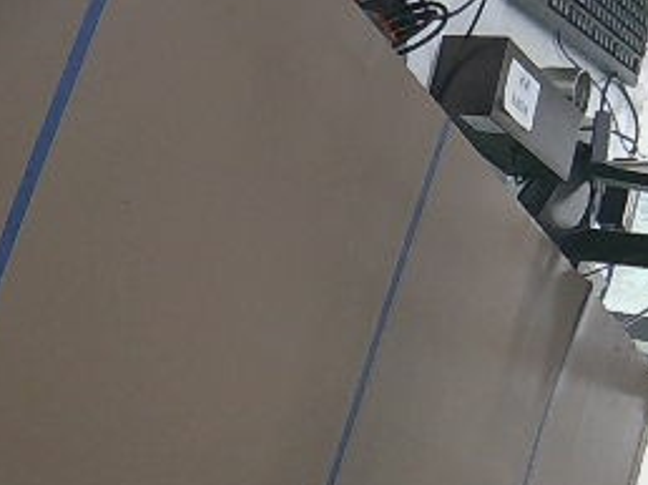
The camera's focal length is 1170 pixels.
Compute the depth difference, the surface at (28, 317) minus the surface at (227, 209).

-13.3cm.

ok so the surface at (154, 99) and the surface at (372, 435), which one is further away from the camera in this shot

The surface at (372, 435).

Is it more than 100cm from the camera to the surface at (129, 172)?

No.

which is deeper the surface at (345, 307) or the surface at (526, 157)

The surface at (526, 157).

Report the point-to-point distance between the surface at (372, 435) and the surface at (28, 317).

40.3cm.

